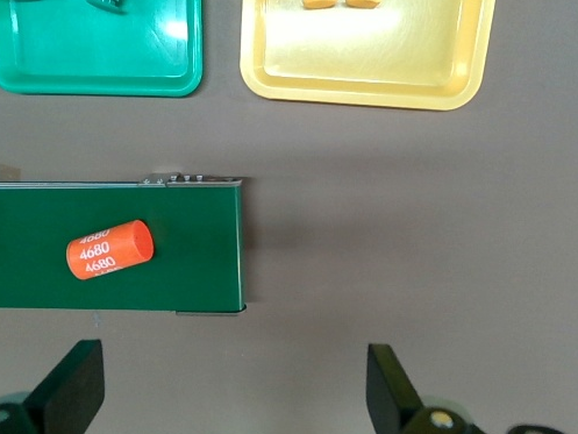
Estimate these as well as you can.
Operator: Which way, and how far, should the hand shift sideways to be centered on the yellow tray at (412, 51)? Answer in centimetres.
Robot: 18cm right
Operator: how far till the fingertips are even with the yellow tray
Answer in centimetres.
Robot: 37cm
Operator: Along the hand's up/down axis, how far is the yellow tray from the gripper's pointing line? Answer in centimetres.
Robot: 18cm up
